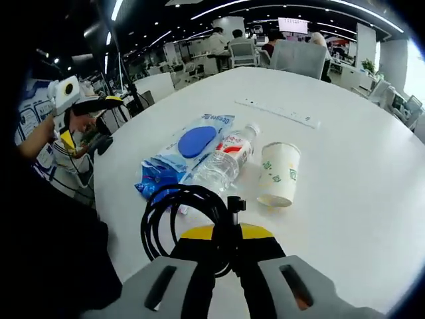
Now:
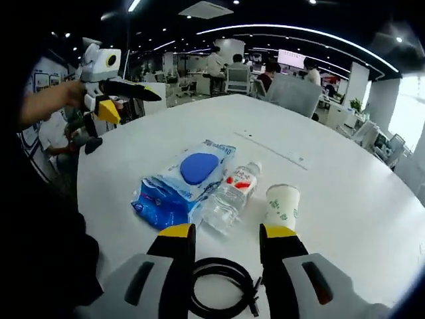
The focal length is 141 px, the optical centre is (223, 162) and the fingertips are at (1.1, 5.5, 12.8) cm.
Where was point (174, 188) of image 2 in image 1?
[170, 164]
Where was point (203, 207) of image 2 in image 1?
[193, 176]
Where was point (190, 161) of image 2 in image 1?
[187, 137]
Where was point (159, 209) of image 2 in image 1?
[158, 185]
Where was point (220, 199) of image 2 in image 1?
[209, 166]
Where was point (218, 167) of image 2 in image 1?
[216, 138]
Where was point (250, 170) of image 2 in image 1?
[245, 134]
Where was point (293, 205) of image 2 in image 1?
[289, 165]
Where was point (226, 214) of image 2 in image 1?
[216, 181]
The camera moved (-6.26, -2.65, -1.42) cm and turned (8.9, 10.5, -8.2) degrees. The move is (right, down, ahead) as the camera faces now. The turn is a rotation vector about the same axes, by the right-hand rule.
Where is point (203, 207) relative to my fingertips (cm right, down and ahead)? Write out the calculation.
Same point in image 1: (193, 176)
Lens distortion: small
With the camera's turn undone = (193, 176) rotated by (-8.9, -10.5, 8.2) degrees = (160, 193)
Parallax in x = 160 - 203 = -43 px
Pixels from centre = 160 - 223 = -63 px
Depth = (focal length * move right - pixels from centre * move ahead) / parallax = (141 * (-6.26) - (-63) * (-1.42)) / (-43) = (-882.66 - 89.46) / (-43) = -972.12 / (-43) = 22.6 cm
Right of the camera ~ -3.4 cm
Down from the camera ~ 7.5 cm
From the fingertips = (right, down, depth) - fingertips = (-3.4, 7.5, 22.6) - (1.1, 5.5, 12.8) = (-4.5, 2.0, 9.8) cm
If I closed now, would that point be between the fingertips? no
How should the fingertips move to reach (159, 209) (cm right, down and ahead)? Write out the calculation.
Same point in image 1: (158, 185)
Lens distortion: large, but it has little effect on this depth
With the camera's turn undone = (158, 185) rotated by (-8.9, -10.5, 8.2) degrees = (115, 199)
Parallax in x = 115 - 159 = -44 px
Pixels from centre = 115 - 223 = -108 px
Depth = (focal length * move right - pixels from centre * move ahead) / parallax = (141 * (-6.26) - (-108) * (-1.42)) / (-44) = (-882.66 - 153.36) / (-44) = -1036.02 / (-44) = 23.5 cm
Right of the camera ~ -12.2 cm
Down from the camera ~ 8.8 cm
From the fingertips = (right, down, depth) - fingertips = (-12.2, 8.8, 23.5) - (1.1, 5.5, 12.8) = (-13.3, 3.3, 10.7) cm
If I closed now, would that point be between the fingertips? no
